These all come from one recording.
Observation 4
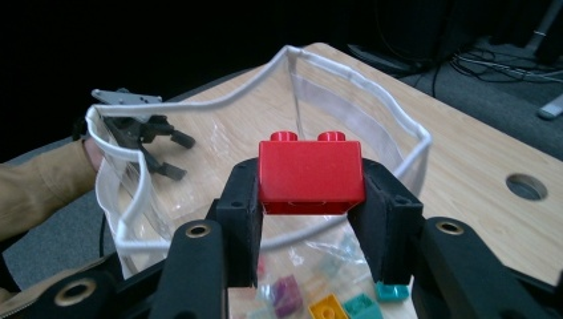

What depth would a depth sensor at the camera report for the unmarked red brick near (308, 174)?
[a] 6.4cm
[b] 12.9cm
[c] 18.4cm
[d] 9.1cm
d

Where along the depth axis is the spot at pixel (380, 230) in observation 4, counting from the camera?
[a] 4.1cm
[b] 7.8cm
b

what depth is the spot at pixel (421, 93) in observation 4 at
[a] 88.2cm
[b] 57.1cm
b

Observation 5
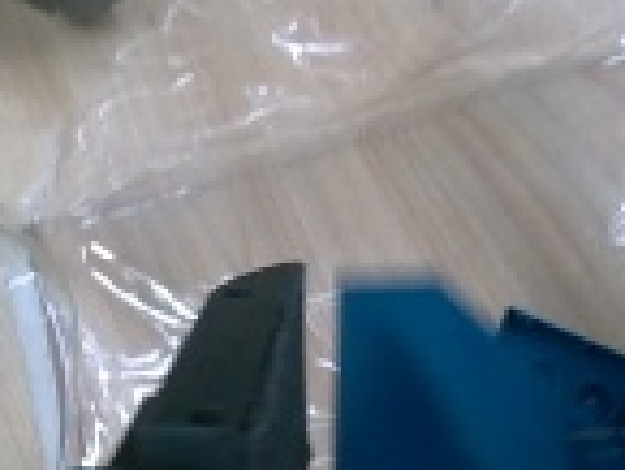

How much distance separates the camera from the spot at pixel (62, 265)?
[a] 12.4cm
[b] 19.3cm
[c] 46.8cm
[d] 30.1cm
d

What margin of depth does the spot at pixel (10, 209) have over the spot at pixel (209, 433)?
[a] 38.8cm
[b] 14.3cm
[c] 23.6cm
c

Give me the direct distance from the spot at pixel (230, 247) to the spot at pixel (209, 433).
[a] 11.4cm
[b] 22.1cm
b

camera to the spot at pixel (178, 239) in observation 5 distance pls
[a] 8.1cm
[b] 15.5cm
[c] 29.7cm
c

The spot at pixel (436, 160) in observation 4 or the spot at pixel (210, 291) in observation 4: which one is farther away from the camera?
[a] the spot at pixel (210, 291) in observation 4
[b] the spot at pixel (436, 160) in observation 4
b

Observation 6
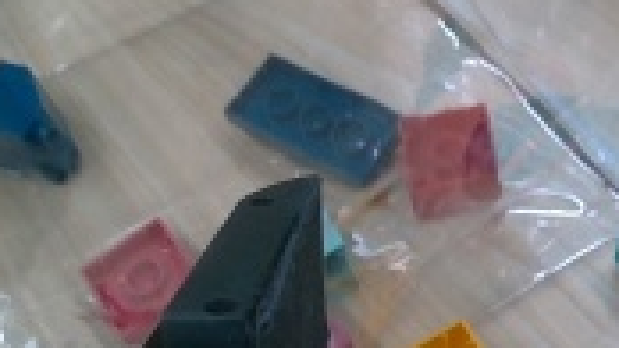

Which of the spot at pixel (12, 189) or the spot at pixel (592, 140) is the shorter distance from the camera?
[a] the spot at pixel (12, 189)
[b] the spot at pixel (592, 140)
b

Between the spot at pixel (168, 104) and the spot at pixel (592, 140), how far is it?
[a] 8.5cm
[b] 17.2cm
b

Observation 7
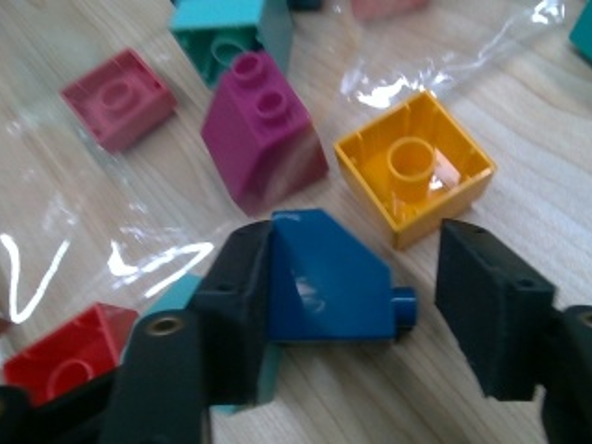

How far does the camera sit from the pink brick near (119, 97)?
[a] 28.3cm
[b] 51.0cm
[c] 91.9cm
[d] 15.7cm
d

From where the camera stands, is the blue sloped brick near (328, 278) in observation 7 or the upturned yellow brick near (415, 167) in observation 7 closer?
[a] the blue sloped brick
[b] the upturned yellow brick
a

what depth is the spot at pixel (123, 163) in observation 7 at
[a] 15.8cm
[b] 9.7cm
a

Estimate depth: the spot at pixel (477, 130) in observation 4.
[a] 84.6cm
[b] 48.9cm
b

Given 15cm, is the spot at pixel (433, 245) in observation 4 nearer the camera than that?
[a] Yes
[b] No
a

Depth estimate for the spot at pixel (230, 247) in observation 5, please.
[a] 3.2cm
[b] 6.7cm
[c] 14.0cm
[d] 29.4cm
d

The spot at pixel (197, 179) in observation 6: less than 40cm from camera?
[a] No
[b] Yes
b

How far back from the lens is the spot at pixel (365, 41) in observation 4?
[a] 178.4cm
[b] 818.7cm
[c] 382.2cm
a

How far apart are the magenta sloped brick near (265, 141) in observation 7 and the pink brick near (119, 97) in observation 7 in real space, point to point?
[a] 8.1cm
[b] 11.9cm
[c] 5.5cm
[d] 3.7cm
a

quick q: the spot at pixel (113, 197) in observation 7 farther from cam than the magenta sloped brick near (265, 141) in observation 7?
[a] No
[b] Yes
b

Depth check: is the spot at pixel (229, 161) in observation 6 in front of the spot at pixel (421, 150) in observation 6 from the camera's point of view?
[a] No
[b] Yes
a

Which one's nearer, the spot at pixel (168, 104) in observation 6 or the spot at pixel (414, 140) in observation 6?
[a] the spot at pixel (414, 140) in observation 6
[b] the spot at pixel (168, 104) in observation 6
a

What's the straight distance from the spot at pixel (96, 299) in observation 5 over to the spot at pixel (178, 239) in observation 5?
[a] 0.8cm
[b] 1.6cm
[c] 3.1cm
c

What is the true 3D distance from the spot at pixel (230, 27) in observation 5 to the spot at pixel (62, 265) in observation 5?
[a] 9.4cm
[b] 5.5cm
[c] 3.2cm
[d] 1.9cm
a

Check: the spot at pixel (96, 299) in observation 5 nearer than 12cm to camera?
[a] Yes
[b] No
b

